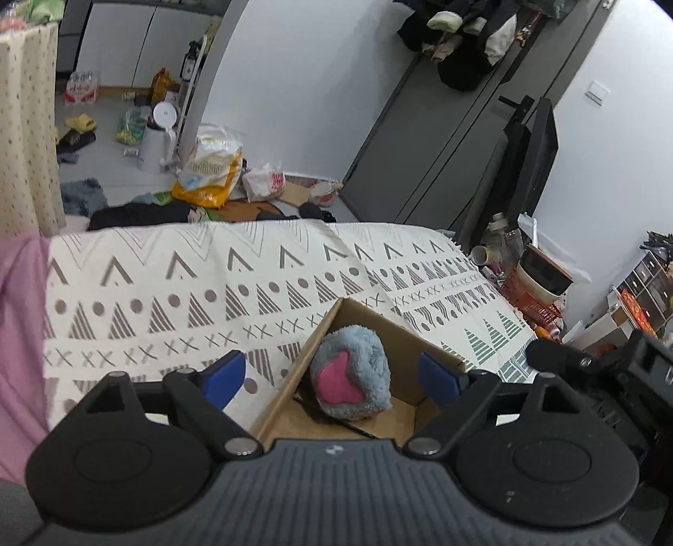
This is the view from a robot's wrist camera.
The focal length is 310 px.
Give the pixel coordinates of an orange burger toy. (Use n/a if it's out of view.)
n/a
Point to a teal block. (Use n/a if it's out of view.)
n/a
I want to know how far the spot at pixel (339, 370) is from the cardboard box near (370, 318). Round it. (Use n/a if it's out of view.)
About 3 inches
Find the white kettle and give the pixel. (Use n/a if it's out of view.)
(157, 140)
